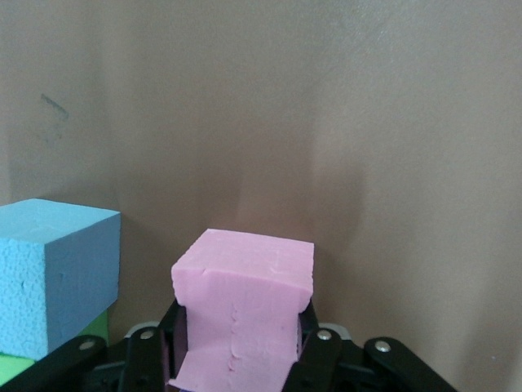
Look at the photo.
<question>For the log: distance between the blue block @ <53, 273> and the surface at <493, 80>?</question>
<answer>0.233 m</answer>
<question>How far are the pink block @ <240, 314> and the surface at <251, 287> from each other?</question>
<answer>0.014 m</answer>
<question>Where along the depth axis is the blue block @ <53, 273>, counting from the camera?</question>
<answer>0.143 m</answer>
